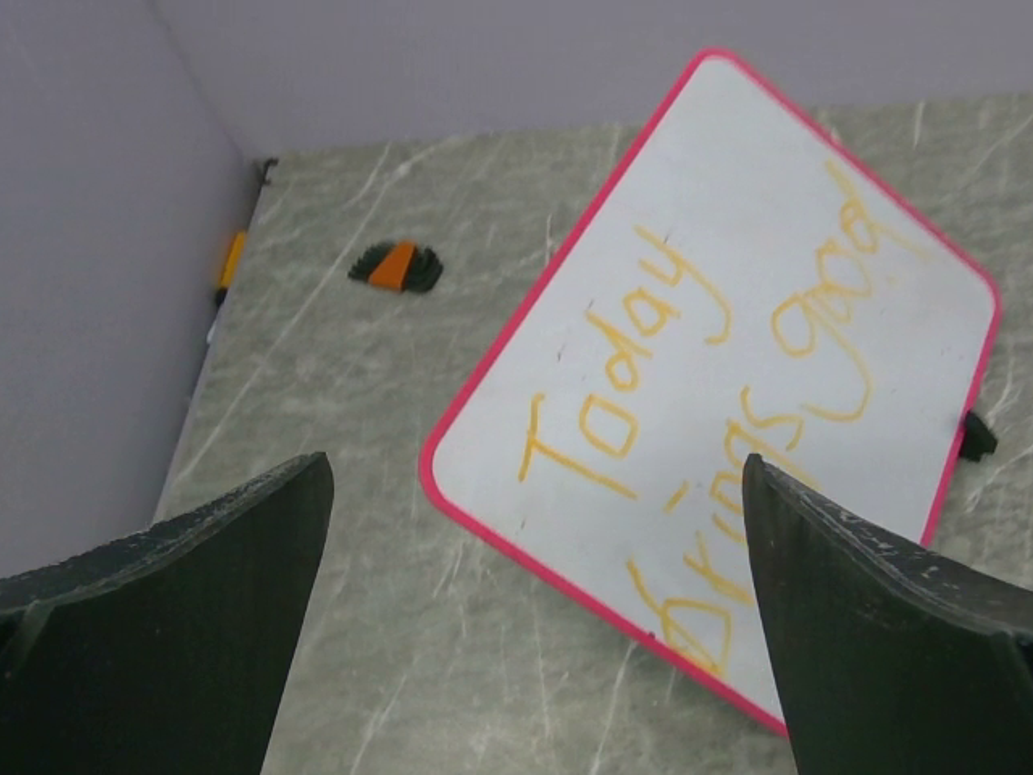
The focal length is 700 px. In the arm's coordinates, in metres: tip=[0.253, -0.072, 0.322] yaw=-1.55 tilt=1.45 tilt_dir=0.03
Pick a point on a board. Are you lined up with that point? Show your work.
Board: pixel (759, 315)
Going straight down, the gripper lands at: (596, 699)
Error right in the picture ≈ 0.102 m
Error up in the picture ≈ 0.192 m
Picture right, in the arm's axes = (cos(yaw), sin(yaw)) = (cos(-1.55), sin(-1.55)) = (0.021, -1.000)
Picture up, in the arm's axes = (-sin(yaw), cos(yaw)) = (1.000, 0.021)
Move = error right × picture right + error up × picture up = 0.102 × (0.021, -1.000) + 0.192 × (1.000, 0.021) = (0.194, -0.098) m
Goal = tip + move = (0.253, -0.072) + (0.194, -0.098) = (0.447, -0.170) m
Length of the move = √(0.194² + (-0.098)²) = 0.217 m
Lined up (within 0.02 m)? 0.217 ≥ 0.02, so no
